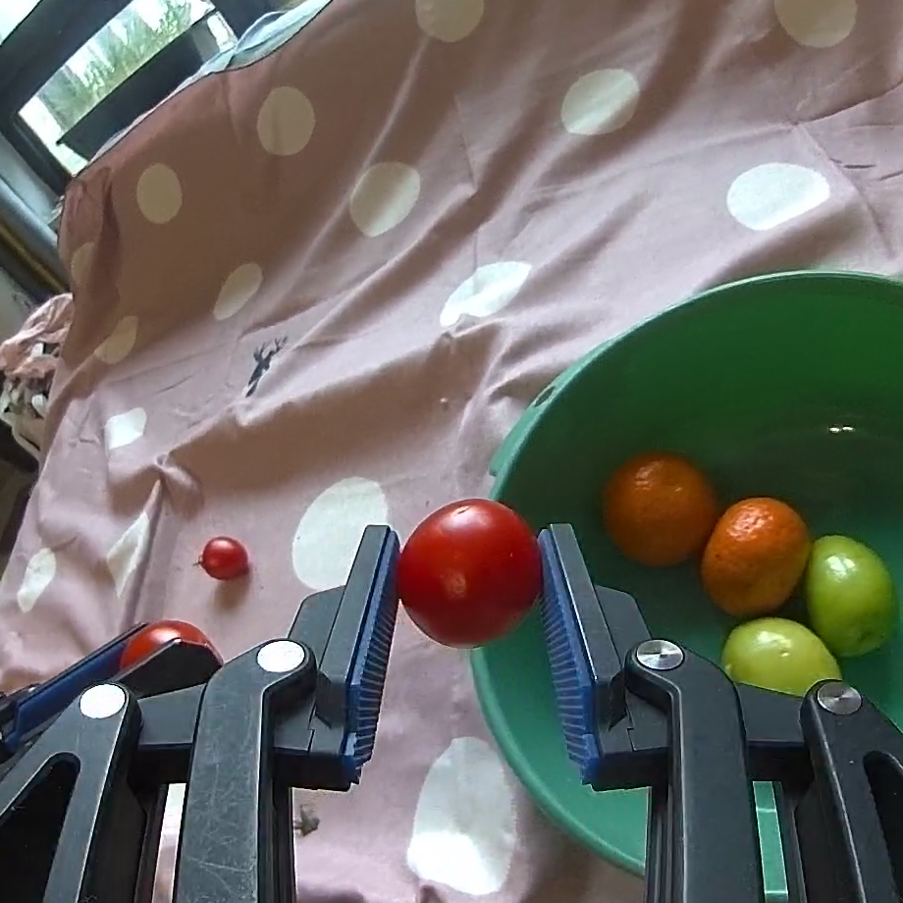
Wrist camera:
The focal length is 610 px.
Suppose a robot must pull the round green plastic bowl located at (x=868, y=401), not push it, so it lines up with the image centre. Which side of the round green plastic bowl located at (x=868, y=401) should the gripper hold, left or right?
left
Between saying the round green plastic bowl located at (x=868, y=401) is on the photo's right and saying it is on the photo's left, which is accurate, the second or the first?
the first
